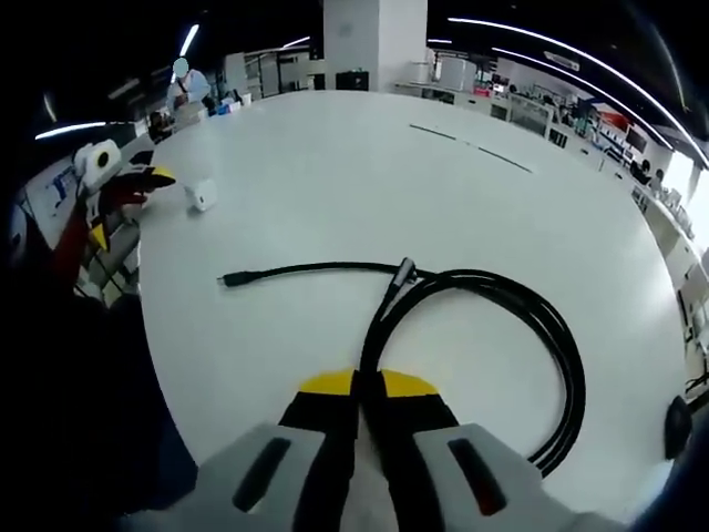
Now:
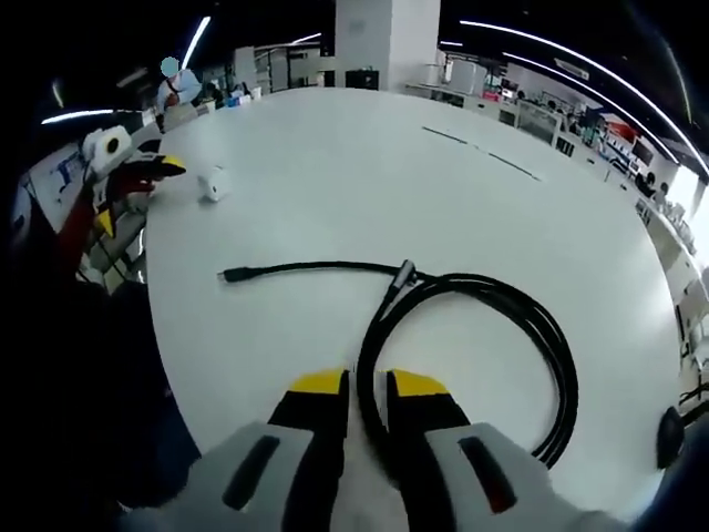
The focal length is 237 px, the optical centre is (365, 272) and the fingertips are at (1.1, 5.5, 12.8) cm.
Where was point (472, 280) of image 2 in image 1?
[474, 276]
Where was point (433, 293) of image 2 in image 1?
[434, 290]
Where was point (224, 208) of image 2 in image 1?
[214, 216]
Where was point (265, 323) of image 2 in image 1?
[260, 327]
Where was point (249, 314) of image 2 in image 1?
[247, 319]
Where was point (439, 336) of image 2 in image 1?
[437, 335]
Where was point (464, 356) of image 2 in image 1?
[465, 354]
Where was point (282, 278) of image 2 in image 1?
[281, 281]
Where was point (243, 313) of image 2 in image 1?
[240, 318]
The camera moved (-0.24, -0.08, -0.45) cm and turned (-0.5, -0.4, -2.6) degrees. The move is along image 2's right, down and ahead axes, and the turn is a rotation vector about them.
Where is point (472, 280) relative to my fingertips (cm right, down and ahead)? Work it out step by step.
Same point in image 1: (474, 276)
Lens distortion: small
Without the rotation = (474, 276) rotated by (0.5, 0.4, 2.6) degrees = (476, 279)
Parallax in x = 476 - 472 = 4 px, too small to triangulate
Estimated depth: about 16.7 cm
Right of the camera: about 8.1 cm
Down from the camera: about 0.6 cm
Offset = (right, down, depth) - fingertips = (8.1, 0.6, 16.7) - (1.1, 5.5, 12.8) = (7.0, -4.9, 3.9) cm
Is that point where the fingertips would close? no
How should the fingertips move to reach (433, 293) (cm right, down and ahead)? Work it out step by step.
Same point in image 1: (434, 290)
Lens distortion: small
Without the rotation = (434, 290) rotated by (0.5, 0.4, 2.6) degrees = (435, 291)
Parallax in x = 435 - 433 = 2 px, too small to triangulate
Estimated depth: about 15.8 cm
Right of the camera: about 4.7 cm
Down from the camera: about 1.4 cm
Offset = (right, down, depth) - fingertips = (4.7, 1.4, 15.8) - (1.1, 5.5, 12.8) = (3.6, -4.1, 3.0) cm
Is that point where the fingertips would close? no
